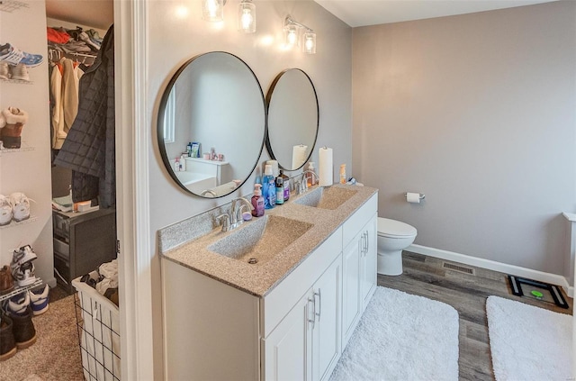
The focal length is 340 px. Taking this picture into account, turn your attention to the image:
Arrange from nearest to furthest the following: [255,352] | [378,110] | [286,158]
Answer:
1. [255,352]
2. [286,158]
3. [378,110]

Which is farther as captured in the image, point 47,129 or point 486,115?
point 486,115

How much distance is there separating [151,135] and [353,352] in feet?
5.39

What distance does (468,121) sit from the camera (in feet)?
9.93

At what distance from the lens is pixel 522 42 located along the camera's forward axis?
9.00 feet

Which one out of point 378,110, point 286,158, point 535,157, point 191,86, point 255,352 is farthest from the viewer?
point 378,110

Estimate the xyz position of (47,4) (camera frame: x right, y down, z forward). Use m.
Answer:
(-1.84, -1.42, 2.58)

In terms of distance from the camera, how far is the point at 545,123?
2.73 metres

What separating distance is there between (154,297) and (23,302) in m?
1.32

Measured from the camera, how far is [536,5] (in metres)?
2.66

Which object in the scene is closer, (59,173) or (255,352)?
(255,352)

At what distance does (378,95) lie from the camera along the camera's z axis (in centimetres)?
339

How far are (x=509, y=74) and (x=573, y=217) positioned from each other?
124 cm

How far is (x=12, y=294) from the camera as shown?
2127 mm

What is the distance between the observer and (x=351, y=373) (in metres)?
1.86

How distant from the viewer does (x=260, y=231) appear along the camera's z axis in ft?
6.14

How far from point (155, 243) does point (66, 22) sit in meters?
2.66

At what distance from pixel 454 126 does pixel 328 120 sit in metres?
1.17

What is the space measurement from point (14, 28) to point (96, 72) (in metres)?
1.30

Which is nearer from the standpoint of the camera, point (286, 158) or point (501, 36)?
point (286, 158)

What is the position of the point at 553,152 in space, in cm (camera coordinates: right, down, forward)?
(214, -31, 273)

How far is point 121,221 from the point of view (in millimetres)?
1334

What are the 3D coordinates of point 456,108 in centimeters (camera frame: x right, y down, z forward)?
(153, -74, 306)
